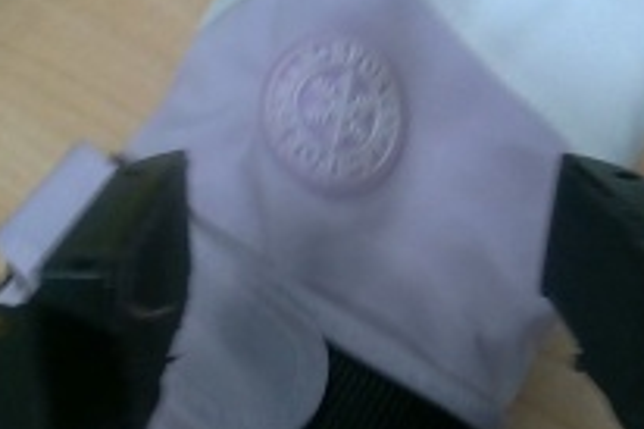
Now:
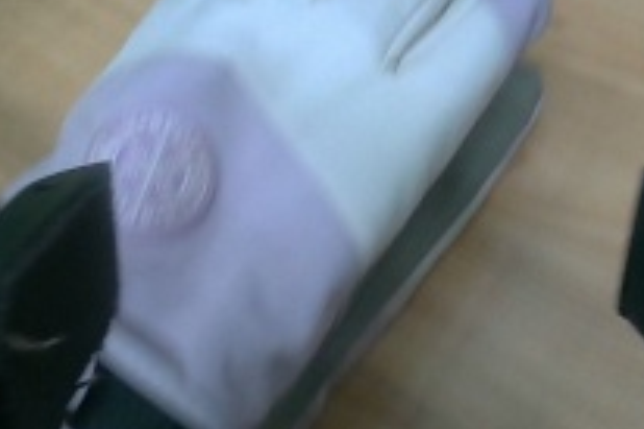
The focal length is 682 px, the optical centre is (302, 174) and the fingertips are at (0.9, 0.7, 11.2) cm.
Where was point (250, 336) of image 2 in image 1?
[480, 303]
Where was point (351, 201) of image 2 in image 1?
[579, 135]
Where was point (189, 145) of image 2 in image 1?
[377, 77]
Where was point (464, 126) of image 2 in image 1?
out of view
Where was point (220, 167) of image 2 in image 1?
[409, 103]
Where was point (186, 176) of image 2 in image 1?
[377, 115]
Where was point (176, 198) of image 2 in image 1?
[370, 142]
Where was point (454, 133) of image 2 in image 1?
out of view
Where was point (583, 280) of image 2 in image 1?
out of view
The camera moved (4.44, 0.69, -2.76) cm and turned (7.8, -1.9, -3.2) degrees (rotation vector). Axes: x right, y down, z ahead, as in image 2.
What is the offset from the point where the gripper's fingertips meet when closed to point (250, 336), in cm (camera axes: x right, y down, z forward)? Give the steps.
In image 1: (480, 303)
Lens distortion: small
Without the rotation = (480, 303) rotated by (-7.8, 1.9, 3.2) degrees = (501, 415)
Parallax in x = 501 - 250 = 251 px
Pixels from centre = 501 - 302 = 199 px
Depth = (focal length * move right - pixels from centre * move ahead) / parallax = (682 * 4.44 - 199 * (-2.76)) / 251 = (3028.08 - (-549.24)) / 251 = 3577.32 / 251 = 14.3 cm
Right of the camera = (x - centre x) * depth / focal length = (250 - 302) * 14.3 / 682 = -1.1 cm
Down from the camera = (y - centre y) * depth / focal length = (336 - 174) * 14.3 / 682 = 3.4 cm
Offset = (right, down, depth) - fingertips = (-1.1, 3.4, 14.3) - (0.9, 0.7, 11.2) = (-2.0, 2.7, 3.1) cm
Would the fingertips close on that exact spot? no
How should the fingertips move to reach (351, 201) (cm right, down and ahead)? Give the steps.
In image 1: (579, 135)
Lens distortion: small
Without the rotation = (579, 135) rotated by (-7.8, 1.9, 3.2) degrees = (606, 245)
Parallax in x = 606 - 351 = 255 px
Pixels from centre = 606 - 302 = 304 px
Depth = (focal length * move right - pixels from centre * move ahead) / parallax = (682 * 4.44 - 304 * (-2.76)) / 255 = (3028.08 - (-839.04)) / 255 = 3867.12 / 255 = 15.2 cm
Right of the camera = (x - centre x) * depth / focal length = (351 - 302) * 15.2 / 682 = 1.1 cm
Down from the camera = (y - centre y) * depth / focal length = (201 - 174) * 15.2 / 682 = 0.6 cm
Offset = (right, down, depth) - fingertips = (1.1, 0.6, 15.2) - (0.9, 0.7, 11.2) = (0.2, -0.1, 4.0) cm
Would the fingertips close on that exact spot? no
